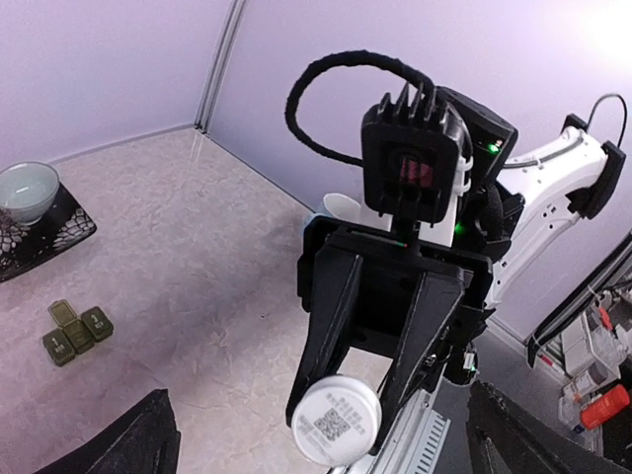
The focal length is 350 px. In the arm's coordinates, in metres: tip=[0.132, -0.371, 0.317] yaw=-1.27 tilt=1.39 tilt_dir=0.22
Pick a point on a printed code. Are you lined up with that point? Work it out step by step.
Printed code: at (336, 423)
Going straight down, the gripper lands at: (321, 410)
Offset right in the picture: about 0.004 m
Offset up in the picture: about -0.004 m
Picture right, in the arm's axes = (cos(yaw), sin(yaw)) = (cos(-1.27), sin(-1.27)) = (0.296, -0.955)
Picture up, in the arm's axes = (-sin(yaw), cos(yaw)) = (0.955, 0.296)
Move = offset right * picture right + offset up * picture up = 0.004 * (0.296, -0.955) + (-0.004) * (0.955, 0.296) = (-0.003, -0.005) m
New position = tip + move = (0.132, -0.371) + (-0.003, -0.005) = (0.129, -0.376) m
Length of the move = sqrt((-0.003)^2 + (-0.005)^2) = 0.006 m
Lined up (within 0.02 m)? 0.006 < 0.02, so yes
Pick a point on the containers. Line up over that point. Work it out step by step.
Containers: at (77, 330)
Going straight down, the gripper lands at: (321, 410)
Offset right in the picture: about -0.192 m
Offset up in the picture: about 0.161 m
Picture right, in the arm's axes = (cos(yaw), sin(yaw)) = (cos(-1.27), sin(-1.27)) = (0.296, -0.955)
Picture up, in the arm's axes = (-sin(yaw), cos(yaw)) = (0.955, 0.296)
Move = offset right * picture right + offset up * picture up = -0.192 * (0.296, -0.955) + 0.161 * (0.955, 0.296) = (0.097, 0.231) m
New position = tip + move = (0.132, -0.371) + (0.097, 0.231) = (0.229, -0.140) m
Length of the move = sqrt(0.097^2 + 0.231^2) = 0.251 m
Lined up before moving (within 0.02 m)? 0.251 >= 0.02, so no
